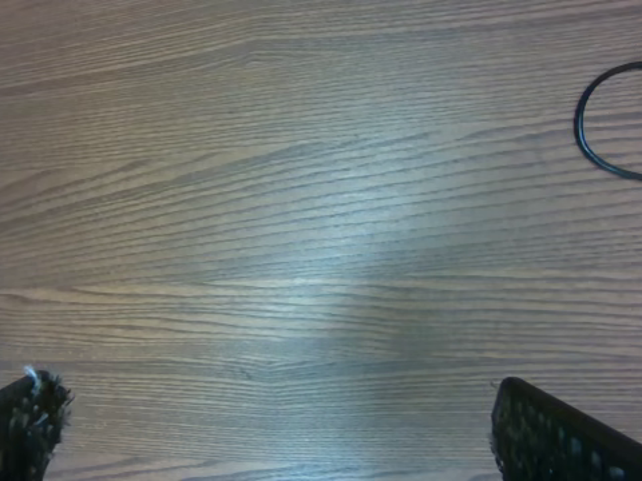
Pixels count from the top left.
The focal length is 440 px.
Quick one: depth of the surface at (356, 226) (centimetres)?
approx. 38 cm
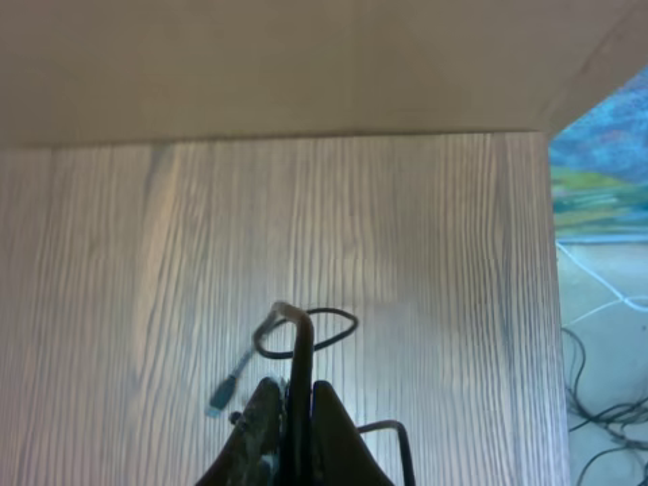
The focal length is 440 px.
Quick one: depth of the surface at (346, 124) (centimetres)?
approx. 44 cm
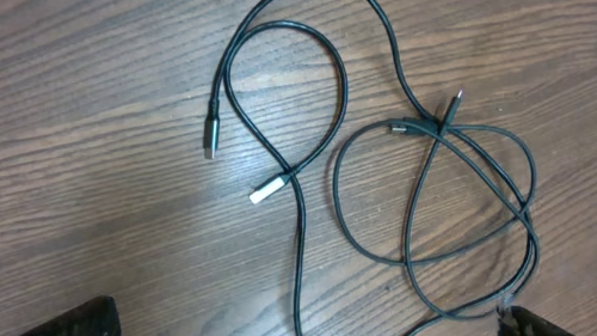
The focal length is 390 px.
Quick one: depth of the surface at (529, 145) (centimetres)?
approx. 37 cm
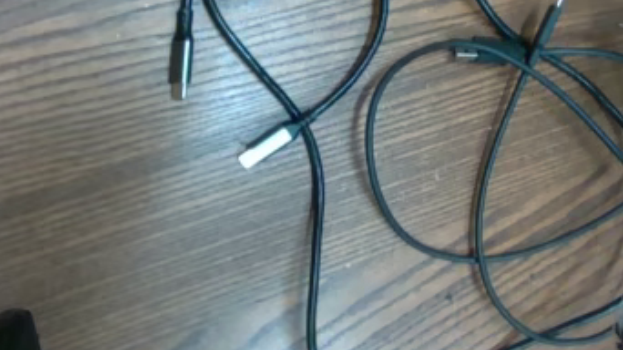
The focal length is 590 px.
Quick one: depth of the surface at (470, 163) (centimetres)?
approx. 33 cm
